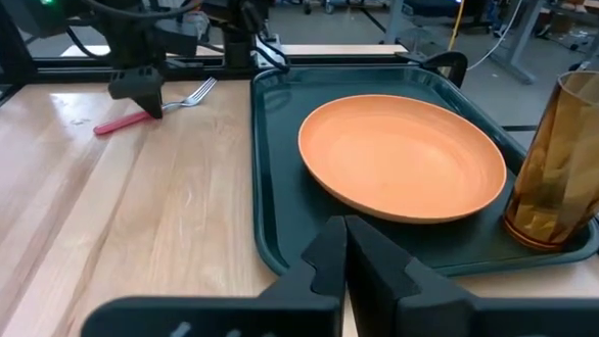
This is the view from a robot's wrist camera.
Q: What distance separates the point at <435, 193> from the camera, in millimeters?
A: 374
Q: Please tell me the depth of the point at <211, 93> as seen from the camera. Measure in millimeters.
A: 551
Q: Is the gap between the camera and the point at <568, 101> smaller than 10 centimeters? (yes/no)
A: No.
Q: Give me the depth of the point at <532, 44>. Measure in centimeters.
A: 328.7
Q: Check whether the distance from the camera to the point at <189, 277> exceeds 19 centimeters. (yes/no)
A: Yes.
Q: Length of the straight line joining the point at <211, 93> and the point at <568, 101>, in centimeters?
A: 47.1
